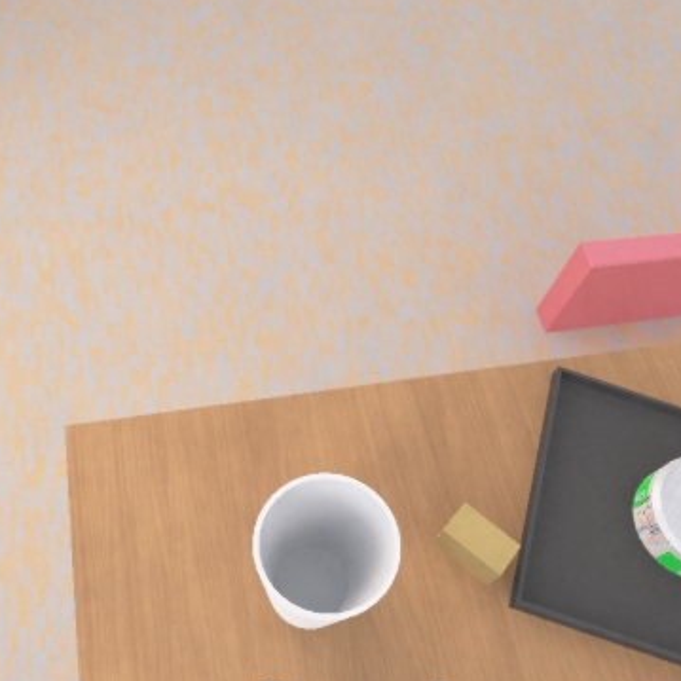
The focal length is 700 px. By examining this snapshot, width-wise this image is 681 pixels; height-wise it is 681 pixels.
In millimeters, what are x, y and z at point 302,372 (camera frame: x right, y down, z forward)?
(-77, 67, 1413)

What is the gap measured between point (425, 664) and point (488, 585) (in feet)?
0.232

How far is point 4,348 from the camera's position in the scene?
1.357 m

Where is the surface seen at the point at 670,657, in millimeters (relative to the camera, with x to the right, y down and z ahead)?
(221, 212, 446)

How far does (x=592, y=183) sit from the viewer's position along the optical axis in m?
1.813

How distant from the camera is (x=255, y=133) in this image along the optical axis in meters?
1.746

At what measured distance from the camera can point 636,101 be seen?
2008 mm

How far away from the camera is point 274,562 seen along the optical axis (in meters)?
0.436

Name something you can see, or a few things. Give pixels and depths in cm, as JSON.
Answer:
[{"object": "block", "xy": [477, 545], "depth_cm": 45.2}, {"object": "cup", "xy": [325, 549], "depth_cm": 46.1}]

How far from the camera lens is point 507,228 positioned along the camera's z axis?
169.3 cm

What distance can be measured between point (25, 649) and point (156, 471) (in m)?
0.814

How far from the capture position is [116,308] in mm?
1437

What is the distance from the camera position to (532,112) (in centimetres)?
192.3
